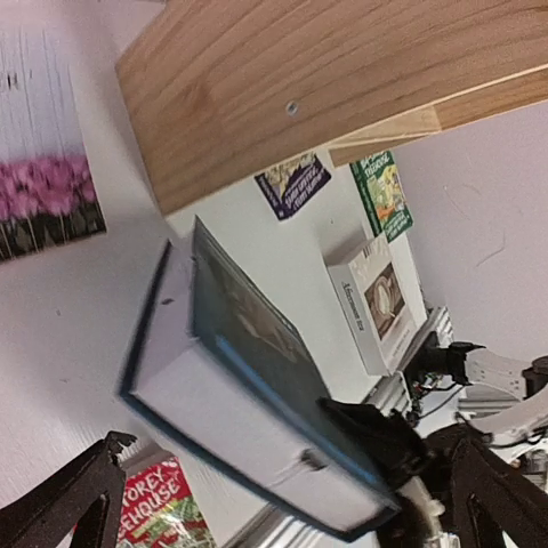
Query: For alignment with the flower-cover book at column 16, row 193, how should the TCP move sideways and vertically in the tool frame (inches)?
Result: Translate 8.8 inches to the left and 1.2 inches up.
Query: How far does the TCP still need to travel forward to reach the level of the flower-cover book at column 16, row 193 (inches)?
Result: Close to 7.7 inches.
